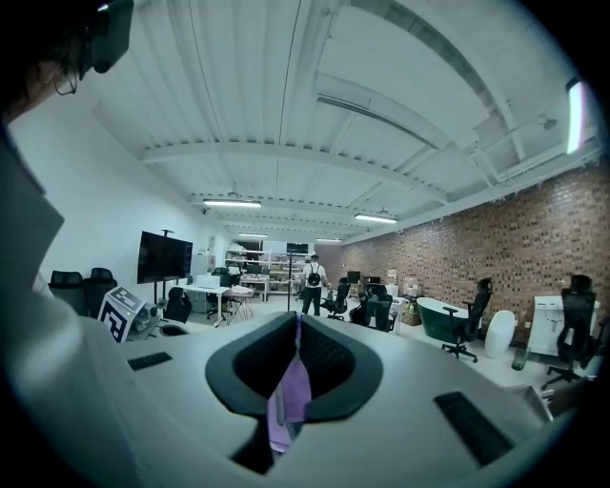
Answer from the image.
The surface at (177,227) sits 2.65 m from the camera.
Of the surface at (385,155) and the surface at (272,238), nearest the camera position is the surface at (385,155).
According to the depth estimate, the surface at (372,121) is 1.20 m from the camera.
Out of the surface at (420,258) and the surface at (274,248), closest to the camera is the surface at (420,258).
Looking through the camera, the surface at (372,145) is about 1.55 m away.
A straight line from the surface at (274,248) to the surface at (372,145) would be 4.15 m long.
